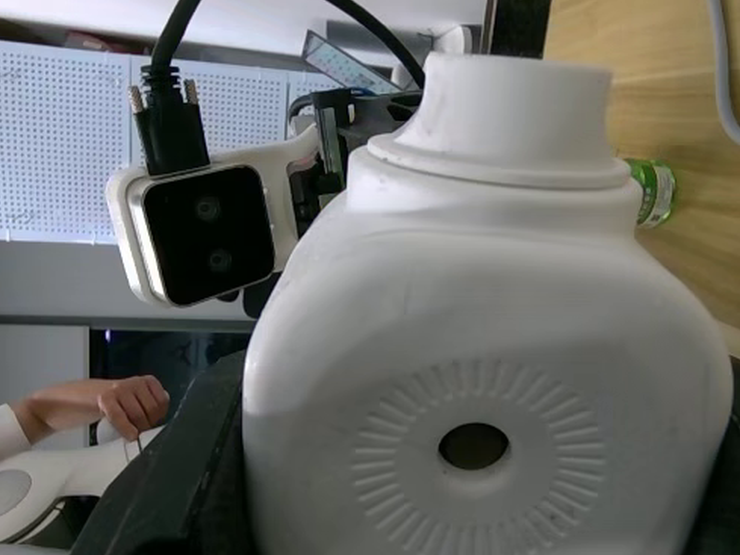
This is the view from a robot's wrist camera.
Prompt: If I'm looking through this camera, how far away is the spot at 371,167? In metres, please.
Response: Roughly 0.072m.

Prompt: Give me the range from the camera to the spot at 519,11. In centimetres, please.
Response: It's 7.1cm away.

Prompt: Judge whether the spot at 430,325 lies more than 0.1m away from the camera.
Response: Nope

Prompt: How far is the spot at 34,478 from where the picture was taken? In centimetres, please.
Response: Roughly 45.8cm from the viewpoint.

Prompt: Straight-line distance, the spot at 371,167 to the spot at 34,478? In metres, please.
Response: approx 0.492m

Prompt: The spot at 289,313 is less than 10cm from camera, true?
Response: Yep

